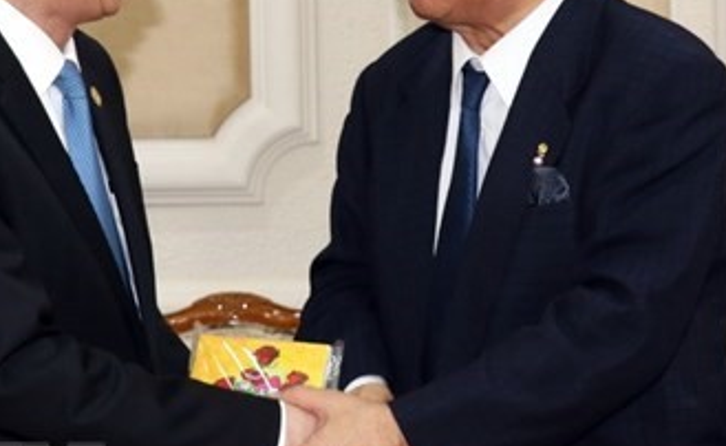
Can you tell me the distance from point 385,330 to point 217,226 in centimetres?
248

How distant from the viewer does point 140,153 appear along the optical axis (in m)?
5.18

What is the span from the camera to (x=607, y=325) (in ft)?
8.21

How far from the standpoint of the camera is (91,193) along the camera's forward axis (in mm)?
2546

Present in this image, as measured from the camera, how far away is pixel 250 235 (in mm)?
5243

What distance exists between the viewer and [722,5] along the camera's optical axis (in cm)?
510

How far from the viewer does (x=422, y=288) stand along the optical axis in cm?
267

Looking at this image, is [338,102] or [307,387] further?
[338,102]

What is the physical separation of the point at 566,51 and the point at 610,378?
1.47ft

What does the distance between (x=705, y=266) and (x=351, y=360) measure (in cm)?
55

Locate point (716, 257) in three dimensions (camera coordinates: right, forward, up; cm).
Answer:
(46, 263, -4)

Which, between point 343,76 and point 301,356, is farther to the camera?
point 343,76

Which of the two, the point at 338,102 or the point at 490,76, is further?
the point at 338,102

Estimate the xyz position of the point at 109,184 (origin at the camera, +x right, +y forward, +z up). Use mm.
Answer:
(-337, 2653, 51)

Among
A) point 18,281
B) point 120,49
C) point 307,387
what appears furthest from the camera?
point 120,49

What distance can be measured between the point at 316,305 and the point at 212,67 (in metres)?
2.30

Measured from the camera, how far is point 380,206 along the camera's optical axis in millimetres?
2765

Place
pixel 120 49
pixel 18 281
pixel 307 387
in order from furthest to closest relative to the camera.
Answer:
1. pixel 120 49
2. pixel 307 387
3. pixel 18 281

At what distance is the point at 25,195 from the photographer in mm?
2379

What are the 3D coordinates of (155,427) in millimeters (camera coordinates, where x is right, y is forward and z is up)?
(-254, 2462, -250)

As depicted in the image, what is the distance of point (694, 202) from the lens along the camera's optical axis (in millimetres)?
2566

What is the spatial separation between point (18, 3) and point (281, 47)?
8.62ft

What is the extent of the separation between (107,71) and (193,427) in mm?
608
